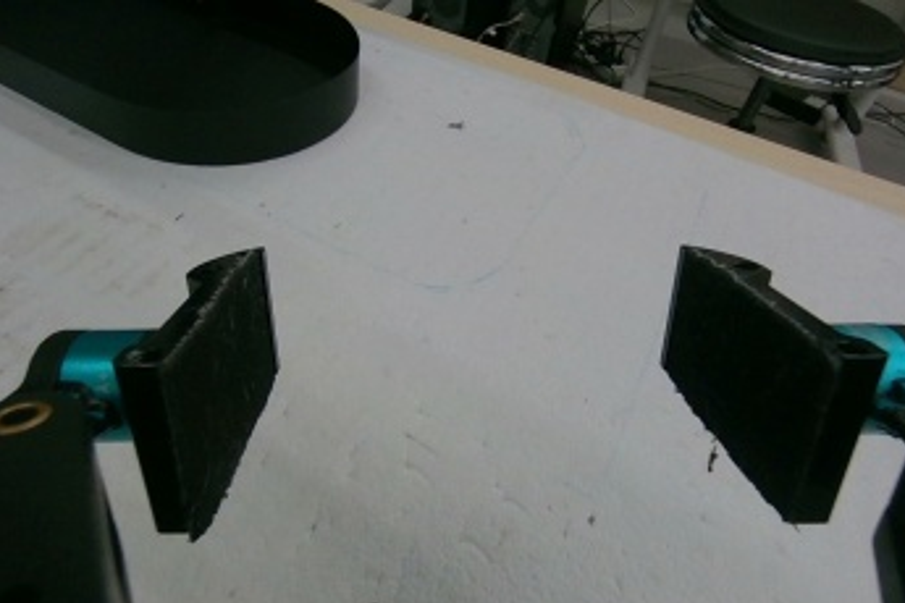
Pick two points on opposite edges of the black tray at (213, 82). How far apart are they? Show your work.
Actual size ≈ 19.6 cm
Edges: (1, 82), (355, 82)
Size in the image = 355 - 1 = 354 px
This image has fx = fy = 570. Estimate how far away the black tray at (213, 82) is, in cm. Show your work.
Distance = focal length · actual size / size in the image = 570 · 19.6 / 354 = 31.6 cm
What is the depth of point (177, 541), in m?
0.16
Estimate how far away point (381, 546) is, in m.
0.17
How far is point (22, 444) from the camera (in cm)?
6.2
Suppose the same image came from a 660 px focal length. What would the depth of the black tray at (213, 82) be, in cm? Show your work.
Distance = focal length · actual size / size in the image = 660 · 19.6 / 354 = 36.5 cm
